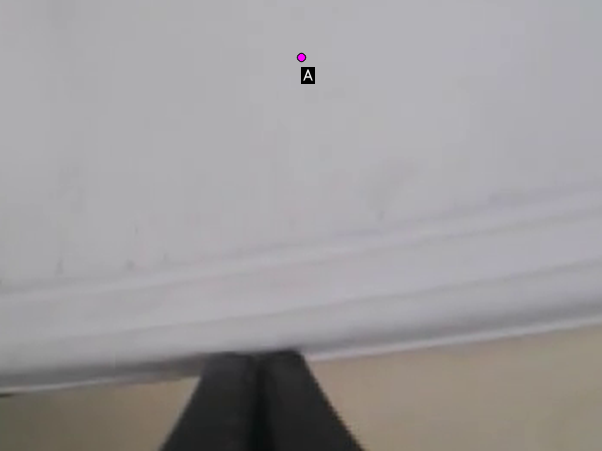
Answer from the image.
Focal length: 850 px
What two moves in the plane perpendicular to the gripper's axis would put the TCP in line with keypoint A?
right 0.3 inches, up 1.7 inches
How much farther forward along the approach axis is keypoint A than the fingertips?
1.6 inches
